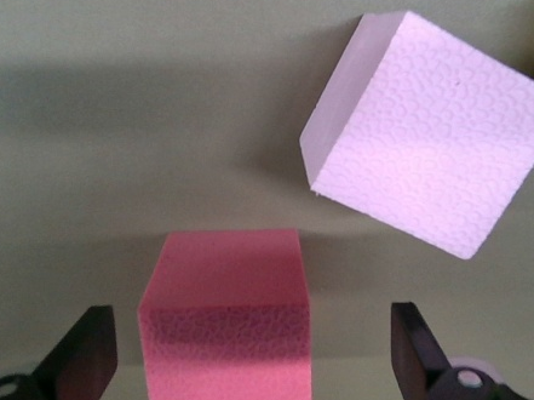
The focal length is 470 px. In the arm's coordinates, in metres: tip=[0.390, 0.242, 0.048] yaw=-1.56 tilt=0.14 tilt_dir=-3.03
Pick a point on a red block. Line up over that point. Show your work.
Red block: pixel (224, 325)
Going straight down, the gripper lands at: (254, 309)
Offset right in the image ≈ -0.010 m
Offset up in the image ≈ -0.003 m
Image right, in the arm's axes = (cos(yaw), sin(yaw)) = (cos(-1.56), sin(-1.56)) = (0.011, -1.000)
Image up, in the arm's axes = (-sin(yaw), cos(yaw)) = (1.000, 0.011)
Move = offset right × image right + offset up × image up = -0.010 × (0.011, -1.000) + (-0.003) × (1.000, 0.011) = (-0.003, 0.010) m
Goal = tip + move = (0.390, 0.242) + (-0.003, 0.010) = (0.387, 0.252) m
Length of the move = √((-0.003)² + 0.010²) = 0.010 m
Lined up before moving (within 0.02 m)? 0.010 < 0.02, so yes
